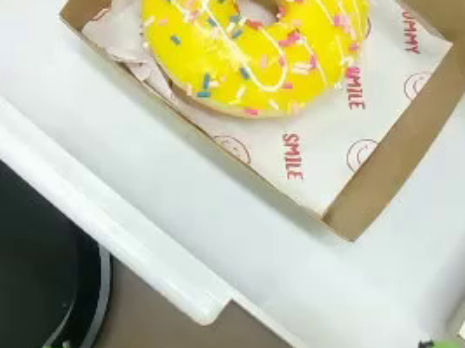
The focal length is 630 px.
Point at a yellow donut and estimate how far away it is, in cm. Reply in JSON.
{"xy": [241, 65], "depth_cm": 23.2}
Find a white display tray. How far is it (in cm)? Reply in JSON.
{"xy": [197, 228], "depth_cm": 25.0}
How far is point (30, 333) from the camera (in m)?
0.241
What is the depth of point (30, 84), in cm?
24.9
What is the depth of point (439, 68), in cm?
27.0
